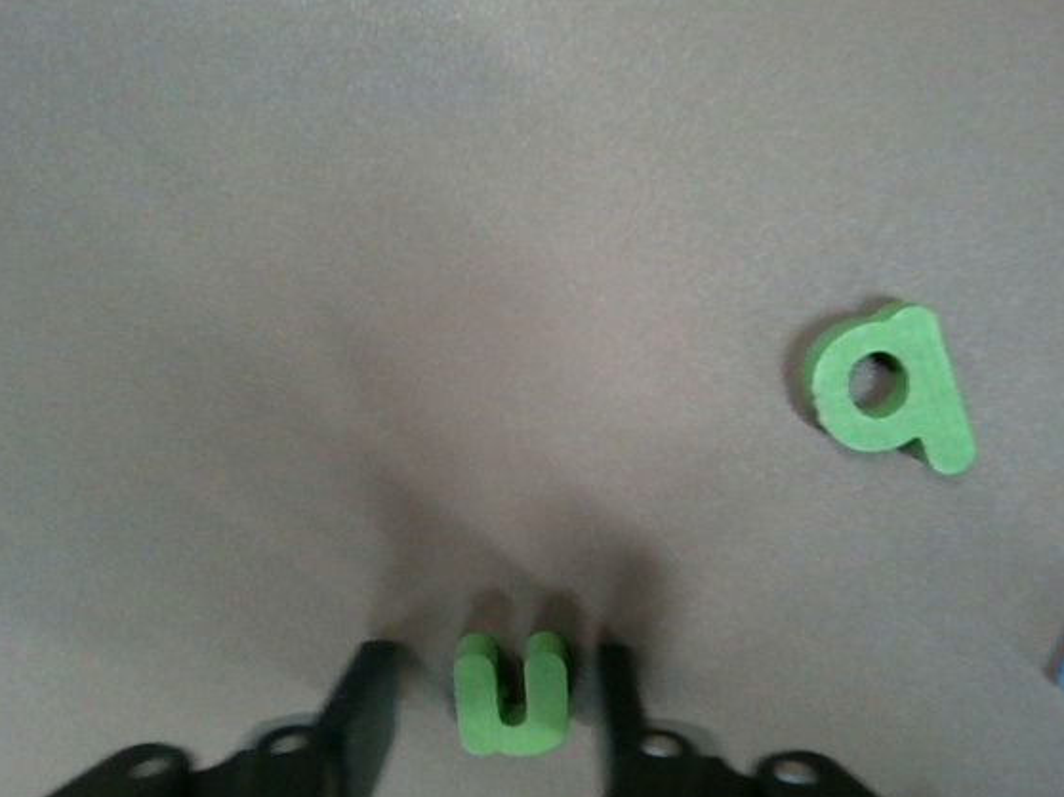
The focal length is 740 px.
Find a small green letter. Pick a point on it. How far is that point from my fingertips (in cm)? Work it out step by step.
Where the fingertips would meet: pixel (489, 710), depth ~ 16.4 cm
Small green letter: pixel (921, 412), depth ~ 13.1 cm
Forward = object depth - fingertip depth = 13.1 - 16.4 = -3.3 cm
Right of the fingertips ~ 7.9 cm
Down from the fingertips ~ -6.6 cm
Total distance = sqrt(forward**2 + right**2 + down**2) = sqrt((-3.3)**2 + 7.9**2 + (-6.6)**2) = 10.8 cm
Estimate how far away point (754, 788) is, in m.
0.11
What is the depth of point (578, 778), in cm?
16.0
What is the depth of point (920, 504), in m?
0.14
